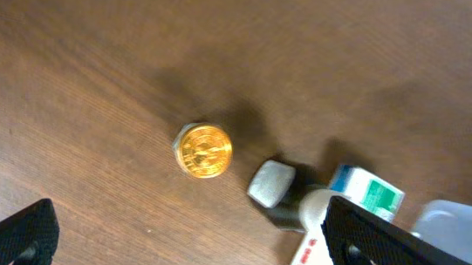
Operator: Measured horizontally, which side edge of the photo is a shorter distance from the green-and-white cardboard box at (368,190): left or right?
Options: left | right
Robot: right
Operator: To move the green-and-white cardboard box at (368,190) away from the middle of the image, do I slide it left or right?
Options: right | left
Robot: right
